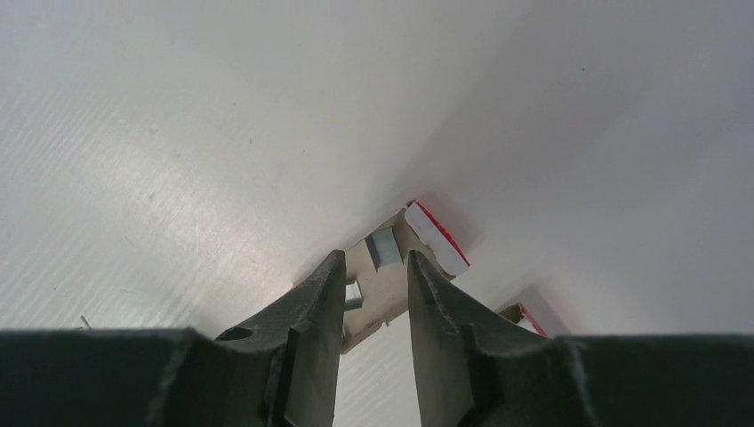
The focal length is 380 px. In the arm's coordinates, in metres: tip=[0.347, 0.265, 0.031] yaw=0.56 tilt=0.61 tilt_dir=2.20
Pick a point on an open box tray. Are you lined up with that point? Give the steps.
Open box tray: pixel (381, 299)
Spot straight below the gripper: (378, 239)
Gap right in the image: about 0.001 m
Gap up in the image: about -0.030 m
Image right, in the arm's axes = (cos(yaw), sin(yaw)) = (cos(0.56), sin(0.56)) = (0.847, 0.531)
Image up, in the arm's axes = (-sin(yaw), cos(yaw)) = (-0.531, 0.847)
Move = gap right * image right + gap up * image up = 0.001 * (0.847, 0.531) + (-0.030) * (-0.531, 0.847) = (0.017, -0.025) m
New position = tip + move = (0.347, 0.265) + (0.017, -0.025) = (0.364, 0.240) m
Length of the move = sqrt(0.017^2 + (-0.025)^2) = 0.030 m
Lined up (within 0.02 m)? 0.030 >= 0.02, so no
